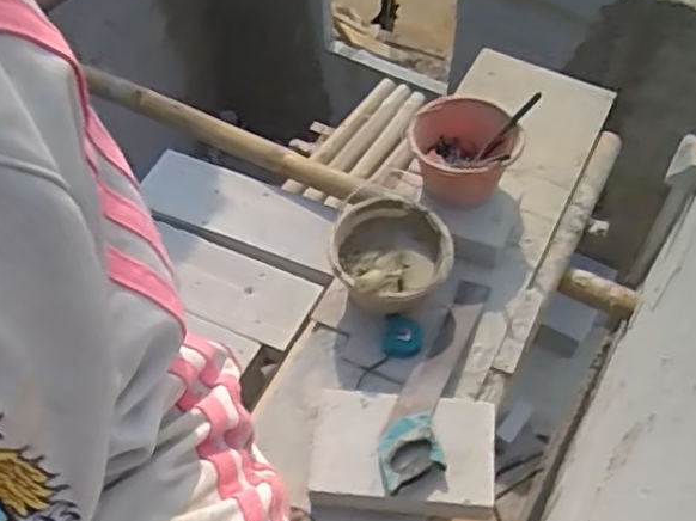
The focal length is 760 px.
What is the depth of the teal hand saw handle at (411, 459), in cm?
135.8
